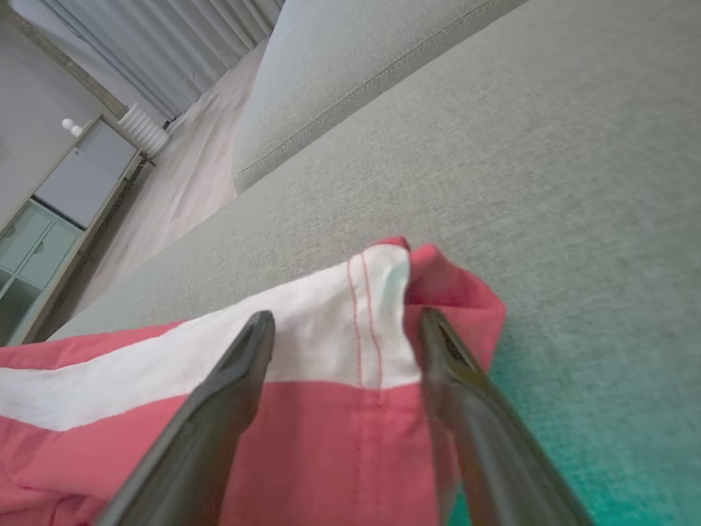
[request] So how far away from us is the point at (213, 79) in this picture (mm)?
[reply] Maybe 3411 mm.
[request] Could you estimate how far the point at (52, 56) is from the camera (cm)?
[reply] 256.8 cm or so.
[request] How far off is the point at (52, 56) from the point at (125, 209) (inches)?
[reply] roughly 47.6 in
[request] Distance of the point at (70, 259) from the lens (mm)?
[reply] Around 1975 mm.
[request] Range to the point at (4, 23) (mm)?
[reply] Looks like 2542 mm.
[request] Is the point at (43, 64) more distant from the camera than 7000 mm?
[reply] Nope
